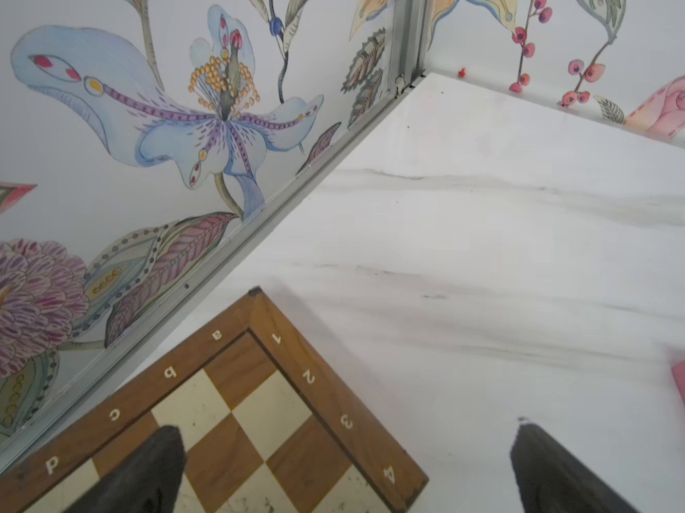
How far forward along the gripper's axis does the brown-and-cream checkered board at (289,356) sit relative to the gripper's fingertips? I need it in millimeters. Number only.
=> 65
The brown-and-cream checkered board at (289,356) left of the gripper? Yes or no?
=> Yes
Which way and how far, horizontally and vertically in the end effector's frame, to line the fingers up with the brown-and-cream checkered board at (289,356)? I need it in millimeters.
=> left: 29, then down: 29
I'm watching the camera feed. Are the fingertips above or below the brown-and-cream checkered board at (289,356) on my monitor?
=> Below
